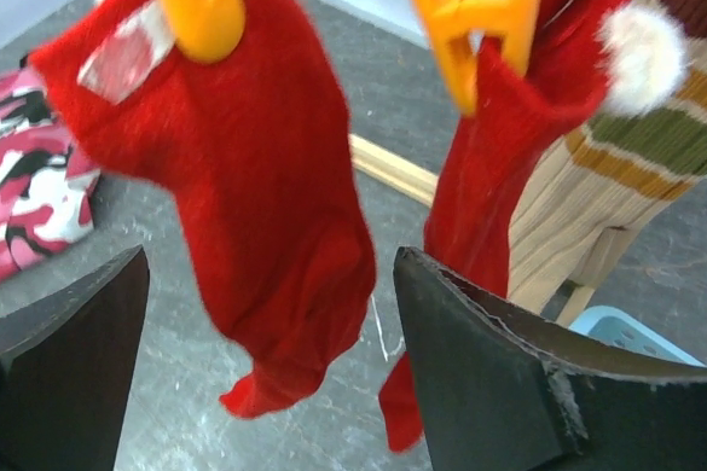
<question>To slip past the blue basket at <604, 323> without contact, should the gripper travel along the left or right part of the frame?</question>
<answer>left</answer>
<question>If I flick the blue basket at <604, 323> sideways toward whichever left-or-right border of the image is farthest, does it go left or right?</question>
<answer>left</answer>
